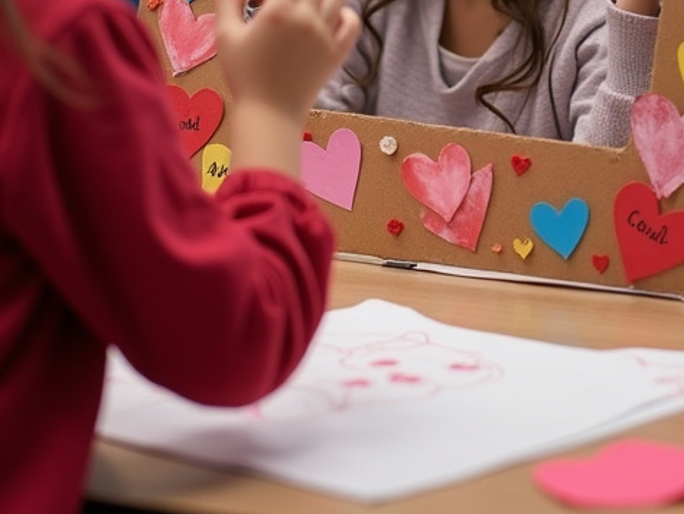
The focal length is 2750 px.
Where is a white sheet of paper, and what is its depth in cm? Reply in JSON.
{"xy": [423, 402], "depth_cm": 165.1}
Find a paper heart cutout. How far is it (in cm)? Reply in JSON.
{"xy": [676, 139], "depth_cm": 193.2}
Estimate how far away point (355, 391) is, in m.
1.675
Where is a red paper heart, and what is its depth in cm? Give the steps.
Position in the image: (652, 233)
Edges: (618, 192), (678, 264)
Apparent size = sqrt((678 - 618)^2 + (264 - 192)^2) = 94 px
True size: about 6.6 cm
Depth = focal length * true size / apparent size = 2750 * 6.6 / 94 = 193.1 cm
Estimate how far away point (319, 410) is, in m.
1.644
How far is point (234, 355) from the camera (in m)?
1.545
